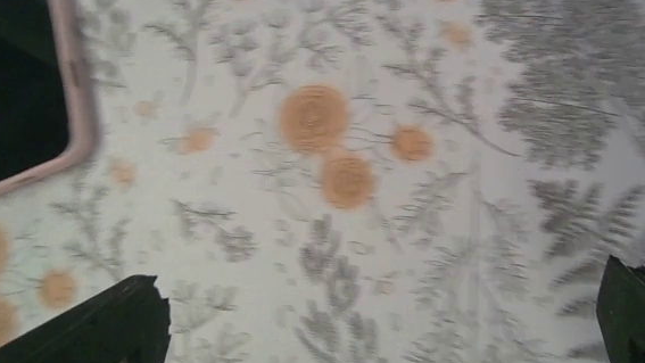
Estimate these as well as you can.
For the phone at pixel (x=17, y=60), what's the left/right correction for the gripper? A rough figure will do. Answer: Left by 226 mm.
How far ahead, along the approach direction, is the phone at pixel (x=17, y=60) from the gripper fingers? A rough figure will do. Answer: 201 mm.
